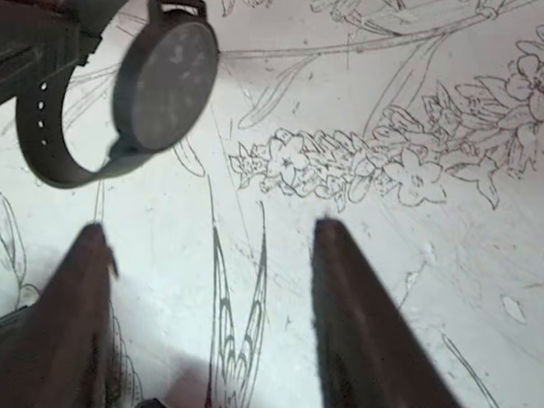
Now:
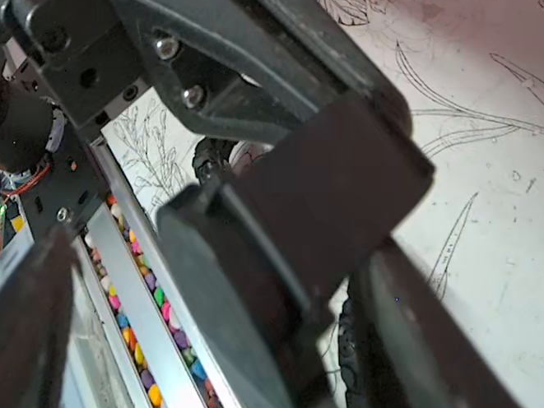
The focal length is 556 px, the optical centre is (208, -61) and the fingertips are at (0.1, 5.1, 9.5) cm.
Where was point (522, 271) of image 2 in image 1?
[160, 210]
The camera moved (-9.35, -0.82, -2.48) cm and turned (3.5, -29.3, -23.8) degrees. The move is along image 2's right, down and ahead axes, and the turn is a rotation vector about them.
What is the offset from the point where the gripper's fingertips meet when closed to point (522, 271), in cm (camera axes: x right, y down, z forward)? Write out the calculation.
In image 1: (160, 210)
Lens distortion: small
Corrected for the turn = (160, 210) rotated by (-3.5, 29.3, 23.8) degrees = (326, 279)
Disparity in x = 326 − 522 = -196 px
Pixels from centre = 326 − 208 = 118 px
Depth = (focal length × move right − pixels from centre × move ahead) ÷ disparity = (556 × (-9.35) − 118 × (-2.48)) ÷ (-196) = (-5198.6 − (-292.64)) ÷ (-196) = -4905.96 ÷ (-196) = 25.0 cm
Right of the camera ≈ 14.1 cm
Down from the camera ≈ 13.9 cm
From the fingertips = (right, down, depth) − fingertips = (14.1, 13.9, 25.0) − (0.1, 5.1, 9.5) = (14.0, 8.8, 15.5) cm
Would closing now pinch that exact spot? no
